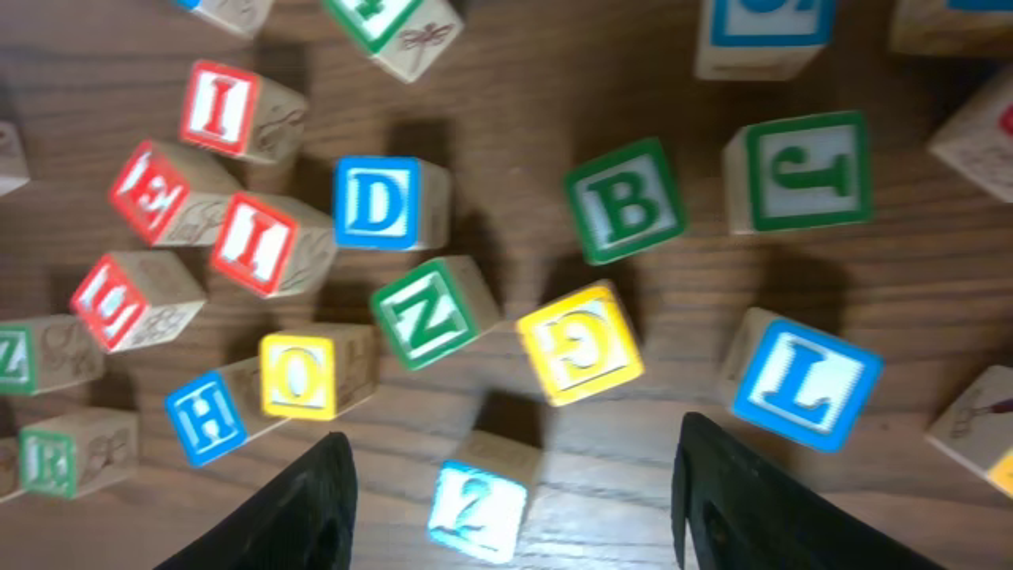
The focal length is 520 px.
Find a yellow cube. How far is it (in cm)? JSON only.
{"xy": [318, 357], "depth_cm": 18.0}
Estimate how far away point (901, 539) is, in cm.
16.5
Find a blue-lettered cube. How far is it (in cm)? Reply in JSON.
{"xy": [391, 189], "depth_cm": 16.9}
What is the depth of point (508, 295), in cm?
19.3
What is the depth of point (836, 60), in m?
0.16
